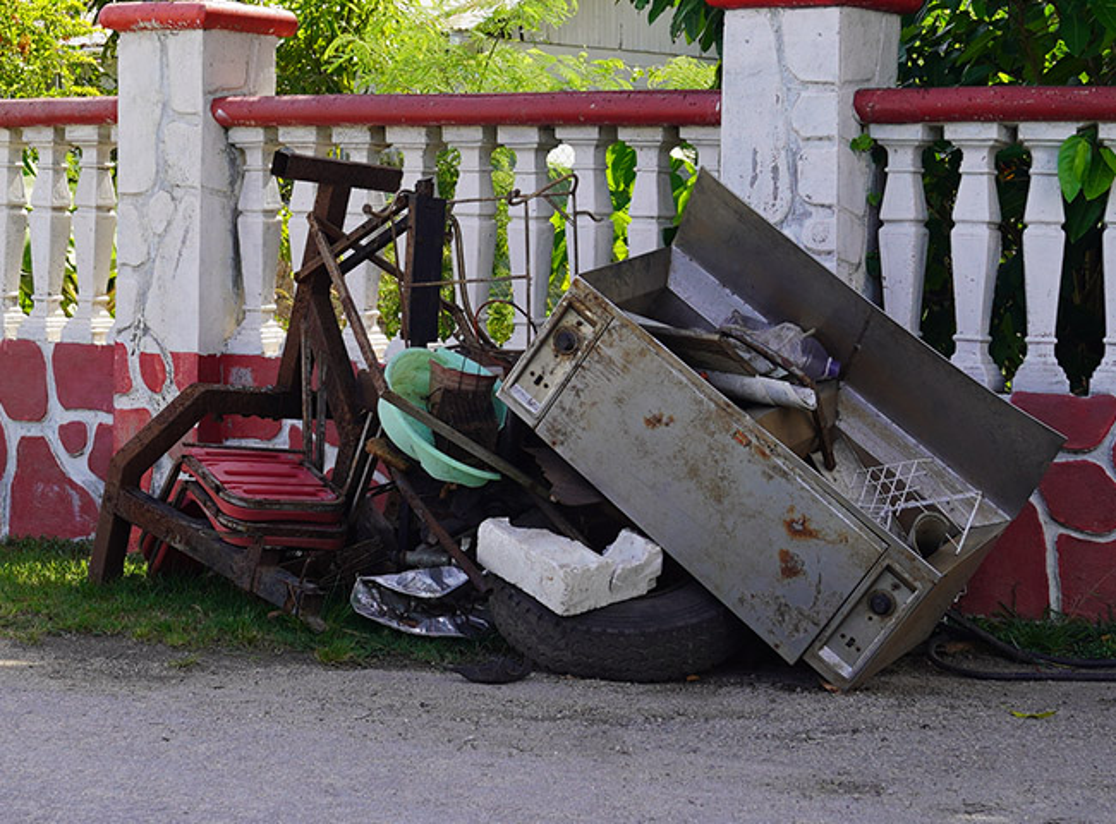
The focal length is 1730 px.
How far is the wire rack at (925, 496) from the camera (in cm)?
489.8
